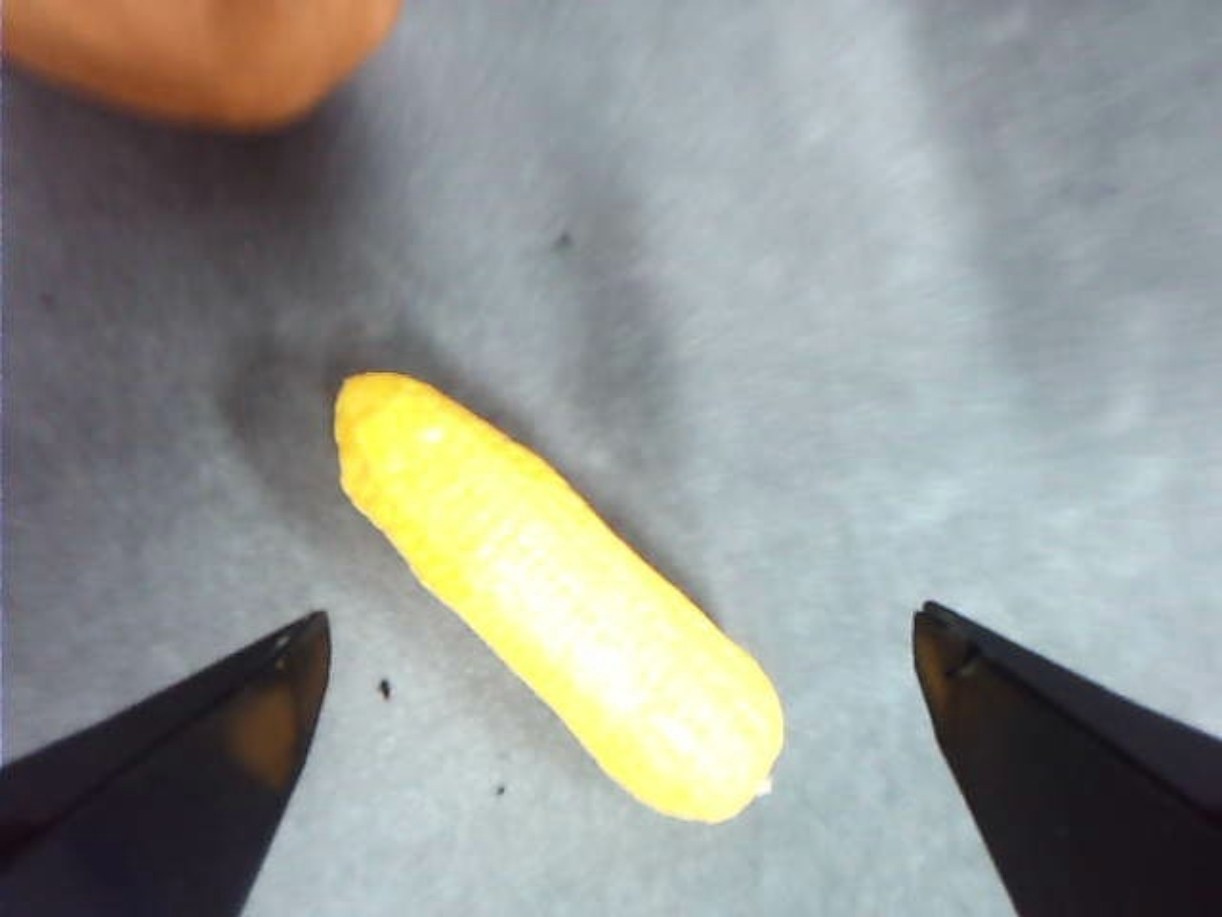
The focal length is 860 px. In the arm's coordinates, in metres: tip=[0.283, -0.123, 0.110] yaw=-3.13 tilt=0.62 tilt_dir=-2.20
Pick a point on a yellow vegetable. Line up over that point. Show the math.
Yellow vegetable: pixel (564, 591)
Spot straight below the gripper: (504, 636)
Offset right in the picture ≈ 0.011 m
Offset up in the picture ≈ 0.010 m
Picture right, in the arm's axes = (cos(yaw), sin(yaw)) = (cos(-3.13), sin(-3.13)) = (-1.000, -0.012)
Picture up, in the arm's axes = (-sin(yaw), cos(yaw)) = (0.012, -1.000)
Move = offset right · picture right + offset up · picture up = 0.011 · (-1.000, -0.012) + 0.010 · (0.012, -1.000) = (-0.011, -0.010) m
New position = tip + move = (0.283, -0.123) + (-0.011, -0.010) = (0.272, -0.133) m
Length of the move = √((-0.011)² + (-0.010)²) = 0.015 m
Already lined up (within 0.02 m)? 0.015 < 0.02, so yes
